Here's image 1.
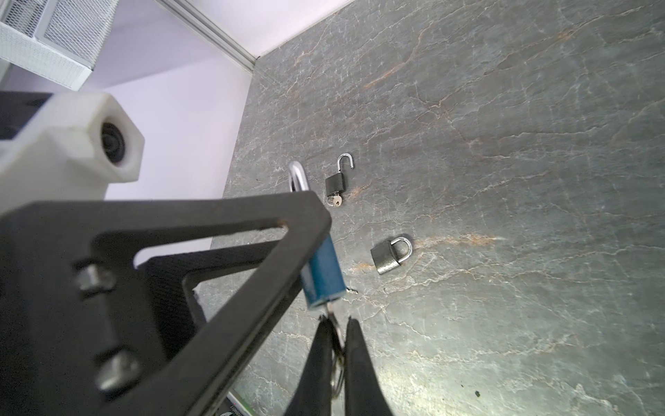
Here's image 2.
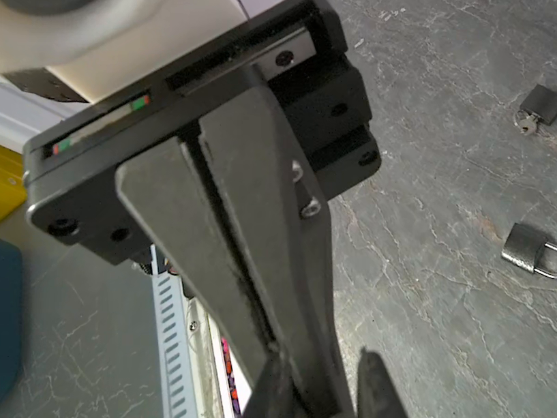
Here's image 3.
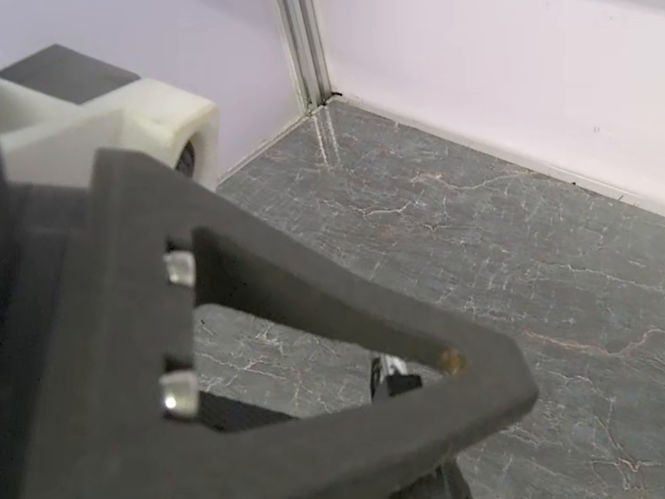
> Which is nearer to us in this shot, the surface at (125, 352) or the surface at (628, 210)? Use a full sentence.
Looking at the surface at (125, 352) and the surface at (628, 210), what sits nearer the lens is the surface at (125, 352).
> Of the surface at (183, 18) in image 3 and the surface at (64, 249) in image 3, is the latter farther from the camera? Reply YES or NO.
NO.
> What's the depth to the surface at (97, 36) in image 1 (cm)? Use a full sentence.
The z-distance from the camera to the surface at (97, 36) in image 1 is 35.7cm.
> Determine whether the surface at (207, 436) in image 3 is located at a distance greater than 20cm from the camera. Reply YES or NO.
NO.
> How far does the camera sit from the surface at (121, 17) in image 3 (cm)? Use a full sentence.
The distance from the camera to the surface at (121, 17) in image 3 comes out to 64.6cm.
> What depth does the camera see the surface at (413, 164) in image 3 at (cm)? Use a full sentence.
The surface at (413, 164) in image 3 sits 67.0cm from the camera.
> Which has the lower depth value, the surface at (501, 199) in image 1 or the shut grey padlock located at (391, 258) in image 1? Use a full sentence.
Comparing the surface at (501, 199) in image 1 with the shut grey padlock located at (391, 258) in image 1, the nearer to the camera is the surface at (501, 199) in image 1.
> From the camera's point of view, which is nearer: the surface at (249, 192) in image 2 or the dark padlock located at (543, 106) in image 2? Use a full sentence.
Of the dark padlock located at (543, 106) in image 2 and the surface at (249, 192) in image 2, the one nearer the lens is the surface at (249, 192) in image 2.
